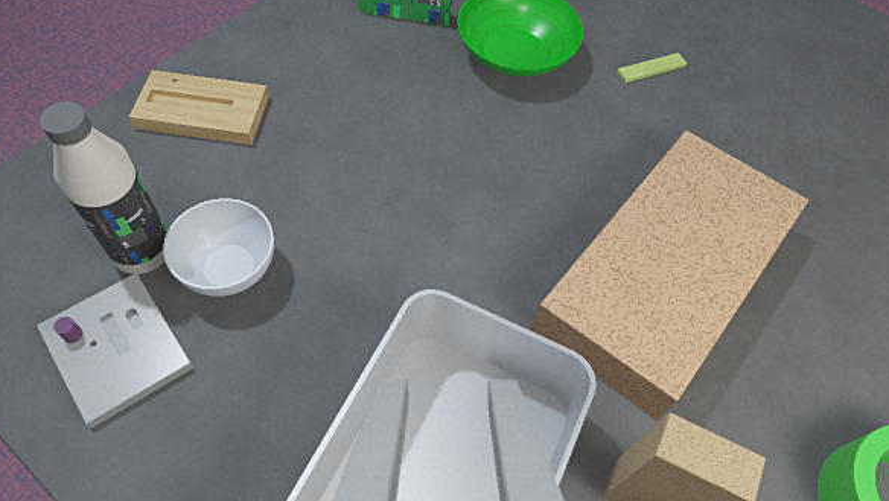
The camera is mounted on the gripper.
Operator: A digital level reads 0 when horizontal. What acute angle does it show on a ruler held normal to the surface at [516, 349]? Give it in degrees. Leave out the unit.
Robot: 0
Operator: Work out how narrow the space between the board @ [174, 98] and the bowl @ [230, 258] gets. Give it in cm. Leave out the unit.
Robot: 10.3
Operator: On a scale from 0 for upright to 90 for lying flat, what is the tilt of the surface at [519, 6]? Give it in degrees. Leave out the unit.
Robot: 46
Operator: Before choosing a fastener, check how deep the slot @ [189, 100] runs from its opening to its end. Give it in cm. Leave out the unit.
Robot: 0.7
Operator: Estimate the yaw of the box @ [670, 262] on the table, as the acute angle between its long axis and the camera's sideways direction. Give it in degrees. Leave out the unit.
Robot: 51
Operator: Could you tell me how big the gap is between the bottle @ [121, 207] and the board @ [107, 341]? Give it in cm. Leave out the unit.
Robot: 0.6
